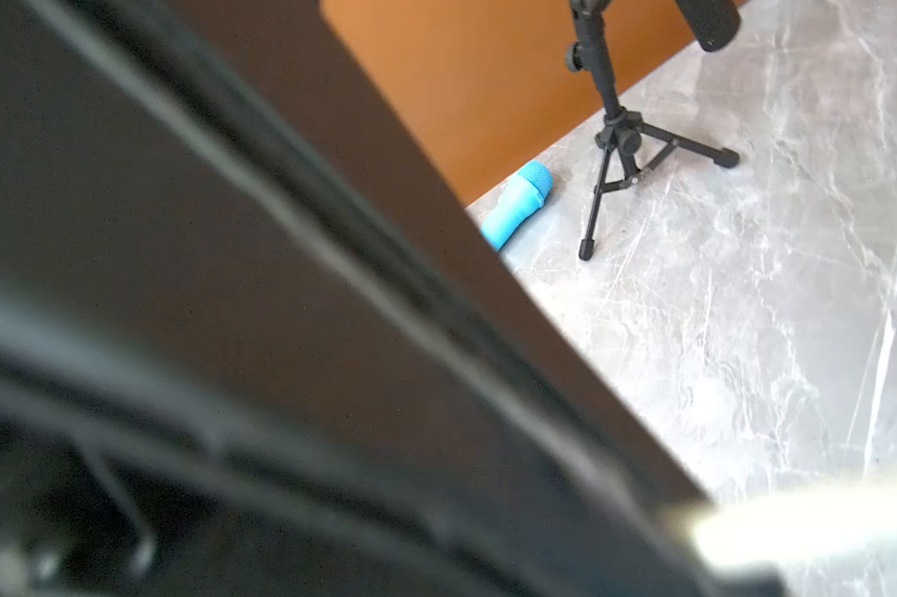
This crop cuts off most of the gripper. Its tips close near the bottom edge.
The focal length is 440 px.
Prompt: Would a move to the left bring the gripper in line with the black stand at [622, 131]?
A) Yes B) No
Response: B

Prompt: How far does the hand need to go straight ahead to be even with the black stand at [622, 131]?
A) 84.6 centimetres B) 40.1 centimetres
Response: B

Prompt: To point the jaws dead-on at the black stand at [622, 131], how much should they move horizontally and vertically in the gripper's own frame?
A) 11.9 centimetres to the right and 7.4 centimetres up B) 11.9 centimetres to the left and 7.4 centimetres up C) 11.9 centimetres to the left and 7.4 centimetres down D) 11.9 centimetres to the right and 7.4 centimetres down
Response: A

